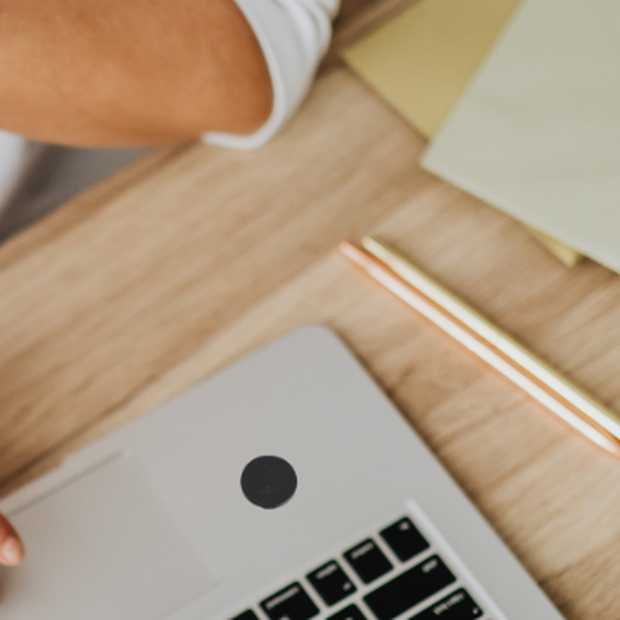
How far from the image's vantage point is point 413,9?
80cm

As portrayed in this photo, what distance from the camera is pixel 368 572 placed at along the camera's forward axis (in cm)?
62

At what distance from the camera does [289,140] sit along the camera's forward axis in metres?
0.76

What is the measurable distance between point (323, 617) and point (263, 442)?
110 millimetres

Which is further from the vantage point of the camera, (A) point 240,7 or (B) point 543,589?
(A) point 240,7

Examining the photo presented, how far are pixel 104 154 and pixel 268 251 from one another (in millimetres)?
290

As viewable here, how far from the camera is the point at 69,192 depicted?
0.94 metres

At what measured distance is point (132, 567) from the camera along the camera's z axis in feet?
2.03

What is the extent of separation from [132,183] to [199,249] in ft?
0.22

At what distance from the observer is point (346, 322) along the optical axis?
0.70 m

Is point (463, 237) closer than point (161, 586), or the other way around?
point (161, 586)

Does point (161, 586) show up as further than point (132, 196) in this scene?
No

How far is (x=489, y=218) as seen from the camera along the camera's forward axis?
28.7 inches

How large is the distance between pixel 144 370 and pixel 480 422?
8.1 inches

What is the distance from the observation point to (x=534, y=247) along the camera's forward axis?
721 millimetres

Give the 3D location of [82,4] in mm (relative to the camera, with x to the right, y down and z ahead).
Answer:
(-142, -187, 716)

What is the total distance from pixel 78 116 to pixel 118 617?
1.04 ft

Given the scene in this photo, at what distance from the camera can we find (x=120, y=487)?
640 mm

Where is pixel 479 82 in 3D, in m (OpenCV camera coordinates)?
(0.11, -0.14, 0.75)

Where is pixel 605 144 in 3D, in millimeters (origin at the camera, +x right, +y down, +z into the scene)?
(180, -100, 724)

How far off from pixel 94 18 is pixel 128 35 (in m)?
0.02
